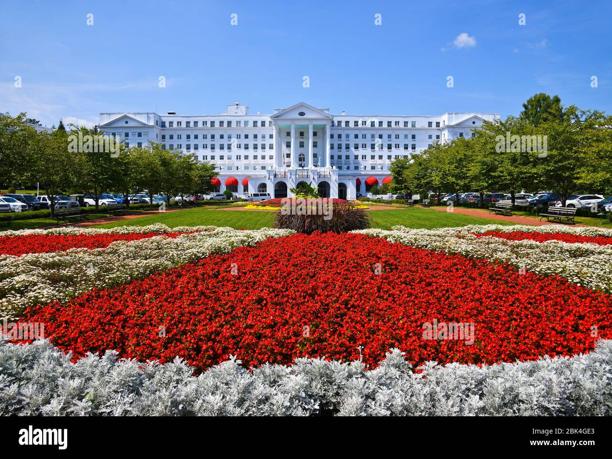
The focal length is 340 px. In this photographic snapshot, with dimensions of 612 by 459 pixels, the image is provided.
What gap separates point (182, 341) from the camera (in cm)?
462

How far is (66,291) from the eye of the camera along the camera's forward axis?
20.8 feet

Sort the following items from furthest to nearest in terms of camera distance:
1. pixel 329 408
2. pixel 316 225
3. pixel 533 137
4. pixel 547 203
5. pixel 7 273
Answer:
pixel 547 203 → pixel 533 137 → pixel 316 225 → pixel 7 273 → pixel 329 408

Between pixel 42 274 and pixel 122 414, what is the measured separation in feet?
18.4

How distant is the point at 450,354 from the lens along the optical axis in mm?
4313

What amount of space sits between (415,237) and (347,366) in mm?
8156

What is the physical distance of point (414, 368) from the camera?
419cm

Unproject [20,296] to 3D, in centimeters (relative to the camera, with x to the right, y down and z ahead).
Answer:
(-510, 120, 607)

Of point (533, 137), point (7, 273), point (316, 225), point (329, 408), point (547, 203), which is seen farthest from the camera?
point (547, 203)

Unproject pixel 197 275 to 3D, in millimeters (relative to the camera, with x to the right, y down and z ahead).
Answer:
(-2317, 980, 7239)

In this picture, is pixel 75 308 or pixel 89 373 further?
pixel 75 308

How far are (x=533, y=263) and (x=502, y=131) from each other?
103 feet

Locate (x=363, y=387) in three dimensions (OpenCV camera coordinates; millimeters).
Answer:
(573, 1570, 3372)

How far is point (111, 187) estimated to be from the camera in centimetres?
3039

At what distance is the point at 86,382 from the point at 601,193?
51356mm

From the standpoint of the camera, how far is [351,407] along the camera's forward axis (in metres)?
3.10

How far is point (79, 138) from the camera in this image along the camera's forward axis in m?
27.9

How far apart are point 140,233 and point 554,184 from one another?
30536 millimetres

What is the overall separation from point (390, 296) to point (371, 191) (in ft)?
236

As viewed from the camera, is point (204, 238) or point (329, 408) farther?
point (204, 238)

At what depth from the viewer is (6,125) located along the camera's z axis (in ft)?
64.6

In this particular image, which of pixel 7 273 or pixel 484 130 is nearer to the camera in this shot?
pixel 7 273

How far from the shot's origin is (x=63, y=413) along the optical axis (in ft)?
10.1
